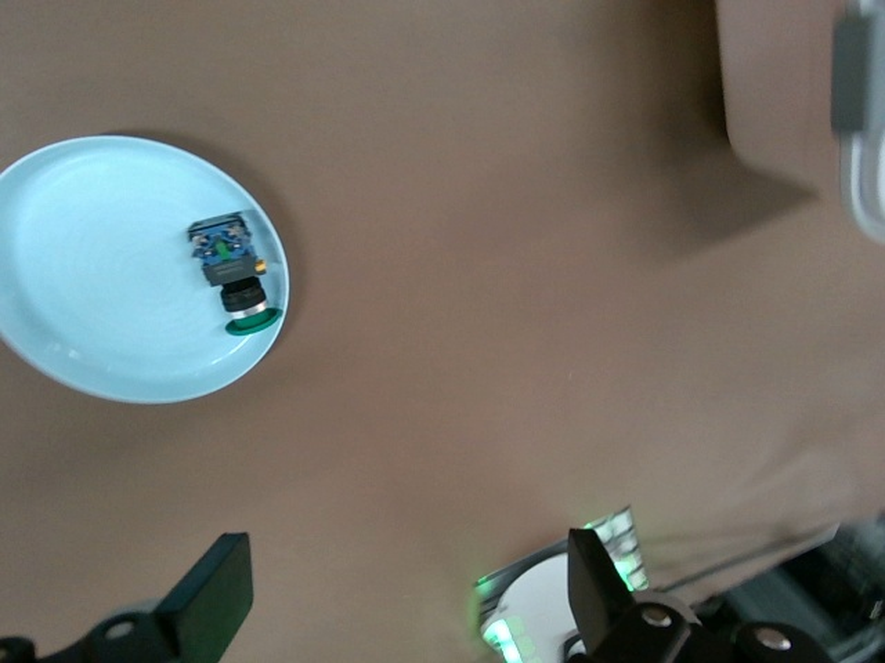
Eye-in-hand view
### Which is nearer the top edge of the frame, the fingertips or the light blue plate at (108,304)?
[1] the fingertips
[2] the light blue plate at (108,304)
2

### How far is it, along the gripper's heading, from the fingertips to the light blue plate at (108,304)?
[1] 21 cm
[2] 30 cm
1

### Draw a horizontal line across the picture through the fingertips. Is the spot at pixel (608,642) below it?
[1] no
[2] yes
2

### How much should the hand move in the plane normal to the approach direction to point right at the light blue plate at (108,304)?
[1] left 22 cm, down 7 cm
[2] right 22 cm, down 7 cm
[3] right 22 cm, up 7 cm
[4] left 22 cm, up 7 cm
4

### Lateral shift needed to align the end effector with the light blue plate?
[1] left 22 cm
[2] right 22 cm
1

